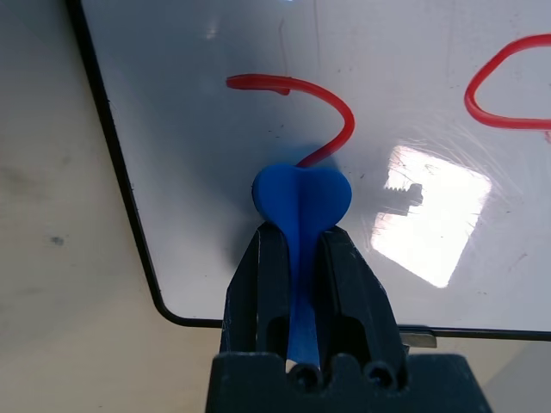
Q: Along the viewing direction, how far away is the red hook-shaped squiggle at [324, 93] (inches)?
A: The red hook-shaped squiggle at [324, 93] sits about 4.5 in away.
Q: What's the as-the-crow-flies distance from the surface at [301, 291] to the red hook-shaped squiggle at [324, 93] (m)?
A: It's about 0.067 m.
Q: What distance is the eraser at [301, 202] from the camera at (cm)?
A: Close to 11.2 cm.
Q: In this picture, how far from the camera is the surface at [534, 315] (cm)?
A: The camera is 15.1 cm from the surface at [534, 315].
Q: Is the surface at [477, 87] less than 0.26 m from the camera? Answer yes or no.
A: Yes.
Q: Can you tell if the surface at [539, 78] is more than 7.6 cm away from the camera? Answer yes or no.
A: Yes.
